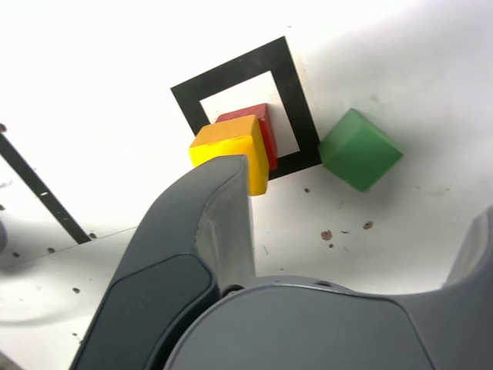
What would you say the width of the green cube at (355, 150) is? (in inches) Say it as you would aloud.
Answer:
two inches
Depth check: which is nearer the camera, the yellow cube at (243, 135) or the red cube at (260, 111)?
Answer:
the yellow cube
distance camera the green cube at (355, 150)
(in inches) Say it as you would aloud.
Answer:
eight inches
